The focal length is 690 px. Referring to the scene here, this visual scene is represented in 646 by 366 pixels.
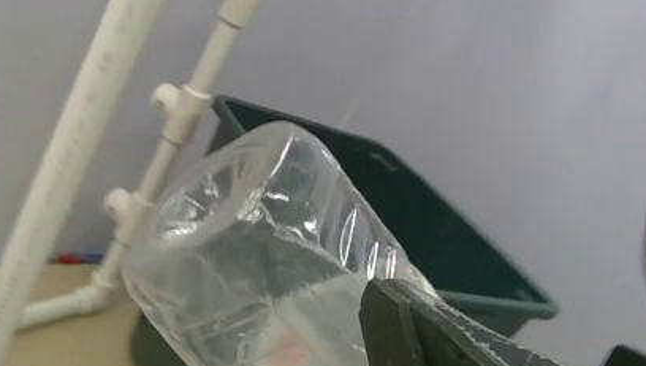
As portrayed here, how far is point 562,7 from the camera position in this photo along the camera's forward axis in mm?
933

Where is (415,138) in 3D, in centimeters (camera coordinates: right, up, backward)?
(13.2, 6.7, -106.0)

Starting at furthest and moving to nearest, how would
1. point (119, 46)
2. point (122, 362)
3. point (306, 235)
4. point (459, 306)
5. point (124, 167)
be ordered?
point (124, 167)
point (122, 362)
point (459, 306)
point (119, 46)
point (306, 235)

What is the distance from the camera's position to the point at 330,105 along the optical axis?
1.105 m

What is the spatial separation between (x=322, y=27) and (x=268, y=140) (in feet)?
2.717

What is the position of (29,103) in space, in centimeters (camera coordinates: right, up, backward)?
(-34.6, 9.4, -76.0)

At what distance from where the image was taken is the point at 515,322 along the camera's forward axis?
64.9cm

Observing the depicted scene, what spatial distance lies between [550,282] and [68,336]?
0.604 metres

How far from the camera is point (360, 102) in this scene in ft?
3.703

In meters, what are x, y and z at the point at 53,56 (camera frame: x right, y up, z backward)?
(-0.311, 0.147, -0.747)

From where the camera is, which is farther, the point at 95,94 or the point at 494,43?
the point at 494,43

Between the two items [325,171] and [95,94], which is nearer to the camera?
[325,171]

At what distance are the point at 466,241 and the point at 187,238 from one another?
0.612m

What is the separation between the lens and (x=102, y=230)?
0.950 metres

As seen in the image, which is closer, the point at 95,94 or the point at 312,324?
the point at 312,324

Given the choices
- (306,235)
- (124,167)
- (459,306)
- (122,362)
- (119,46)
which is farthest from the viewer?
(124,167)

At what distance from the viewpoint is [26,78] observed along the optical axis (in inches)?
29.14

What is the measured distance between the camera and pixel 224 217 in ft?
0.610

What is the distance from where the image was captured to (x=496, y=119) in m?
0.978

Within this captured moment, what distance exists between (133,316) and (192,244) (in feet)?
2.464

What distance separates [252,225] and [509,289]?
1.914ft

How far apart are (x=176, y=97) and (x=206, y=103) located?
37 millimetres

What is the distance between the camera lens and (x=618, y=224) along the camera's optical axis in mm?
874
